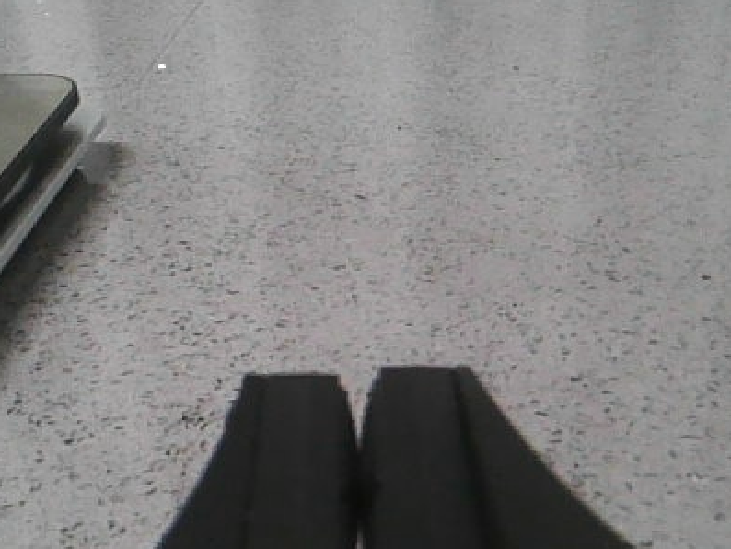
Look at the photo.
The spot at pixel (347, 104) is at a depth of 17 inches.
Weighing the spot at pixel (127, 548) against the spot at pixel (394, 450) for camera distance, the nearer is the spot at pixel (394, 450).
The spot at pixel (393, 168) has a depth from the camera of 15 inches.
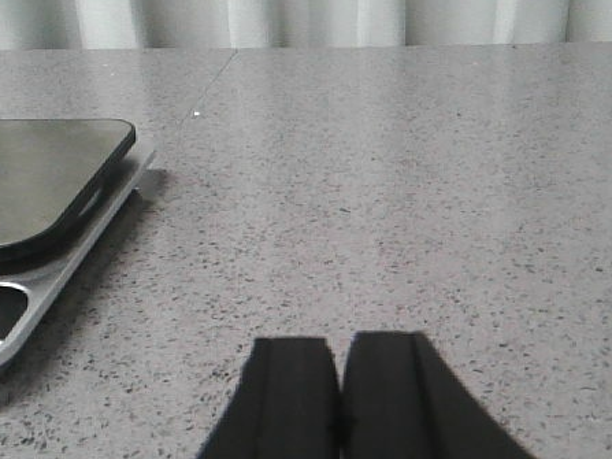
The spot at pixel (82, 47) is at a depth of 28 inches.
Weighing the spot at pixel (342, 402) against the scale seen at (7, 219) for camera distance, the nearer is the spot at pixel (342, 402).
The spot at pixel (374, 308) has a depth from the camera of 11 inches.
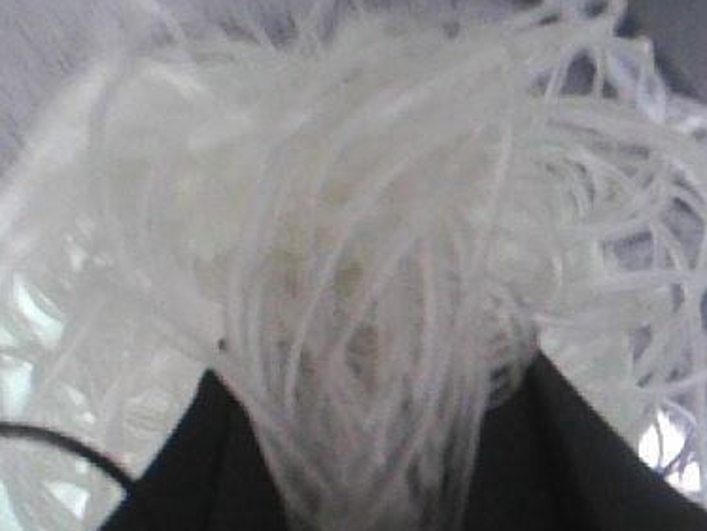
The spot at pixel (16, 465) is at a depth of 10 inches.
Weighing the spot at pixel (628, 411) against the spot at pixel (352, 426) for camera distance, the nearer is the spot at pixel (352, 426).
The spot at pixel (337, 222) has a depth from the camera of 5 inches.
